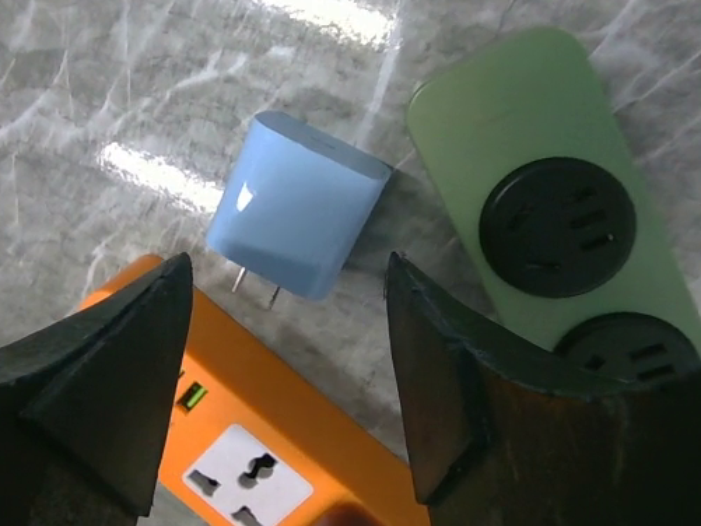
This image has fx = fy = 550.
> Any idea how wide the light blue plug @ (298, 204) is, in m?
0.041 m.
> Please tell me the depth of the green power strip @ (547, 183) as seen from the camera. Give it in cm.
13.5 cm.
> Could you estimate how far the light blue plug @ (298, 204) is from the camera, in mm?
154 mm.
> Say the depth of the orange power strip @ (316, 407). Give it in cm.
19.1 cm.
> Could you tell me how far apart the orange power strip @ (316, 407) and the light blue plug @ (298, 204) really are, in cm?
8.0 cm.
